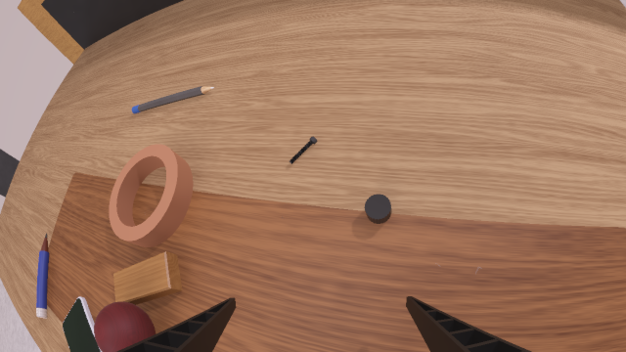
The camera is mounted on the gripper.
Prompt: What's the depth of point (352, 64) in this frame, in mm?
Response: About 270 mm.

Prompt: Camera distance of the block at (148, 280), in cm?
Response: Approximately 20.8 cm.

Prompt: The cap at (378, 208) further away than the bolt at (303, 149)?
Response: No

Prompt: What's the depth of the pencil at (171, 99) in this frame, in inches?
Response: Roughly 12.7 in from the viewpoint.

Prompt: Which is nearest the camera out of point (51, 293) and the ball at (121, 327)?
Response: The closer one is the ball at (121, 327).

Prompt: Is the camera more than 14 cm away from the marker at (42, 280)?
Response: Yes

